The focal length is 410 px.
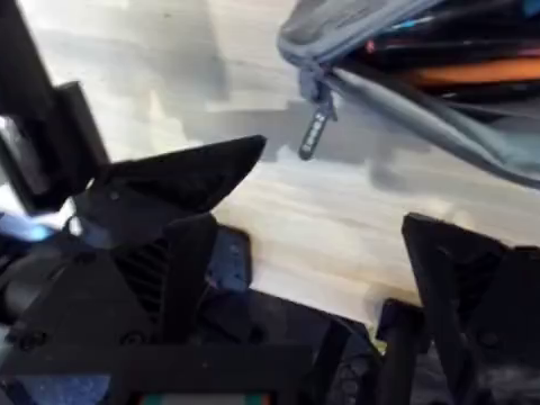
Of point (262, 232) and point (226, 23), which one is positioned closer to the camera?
point (226, 23)

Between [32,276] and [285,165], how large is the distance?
20.2 cm

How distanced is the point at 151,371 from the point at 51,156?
15.2 centimetres

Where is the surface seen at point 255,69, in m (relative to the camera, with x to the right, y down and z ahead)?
(-0.009, -0.093, 0.286)

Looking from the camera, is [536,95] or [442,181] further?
[442,181]

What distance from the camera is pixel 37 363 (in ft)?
0.352

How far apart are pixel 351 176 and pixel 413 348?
146 mm

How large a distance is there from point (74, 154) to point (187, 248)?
0.105m

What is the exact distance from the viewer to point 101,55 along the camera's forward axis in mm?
338

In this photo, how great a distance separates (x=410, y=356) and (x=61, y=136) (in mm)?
278

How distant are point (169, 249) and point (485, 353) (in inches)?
4.24

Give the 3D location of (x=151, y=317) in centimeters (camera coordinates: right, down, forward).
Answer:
(-3.4, 3.3, 12.1)

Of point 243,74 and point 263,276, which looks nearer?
point 243,74

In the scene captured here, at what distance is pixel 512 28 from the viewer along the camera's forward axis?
0.583 feet

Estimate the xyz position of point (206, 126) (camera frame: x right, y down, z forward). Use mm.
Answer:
(-50, -60, 331)

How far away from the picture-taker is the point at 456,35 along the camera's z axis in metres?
0.185

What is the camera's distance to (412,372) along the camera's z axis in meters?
0.304

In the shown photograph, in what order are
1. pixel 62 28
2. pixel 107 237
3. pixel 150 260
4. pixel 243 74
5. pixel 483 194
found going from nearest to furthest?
pixel 150 260
pixel 107 237
pixel 483 194
pixel 243 74
pixel 62 28

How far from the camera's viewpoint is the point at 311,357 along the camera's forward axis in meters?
0.099

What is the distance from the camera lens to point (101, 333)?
11.5cm

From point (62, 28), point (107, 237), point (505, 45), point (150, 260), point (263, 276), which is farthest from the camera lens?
point (263, 276)

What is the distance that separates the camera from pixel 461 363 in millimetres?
108

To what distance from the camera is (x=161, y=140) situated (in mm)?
359
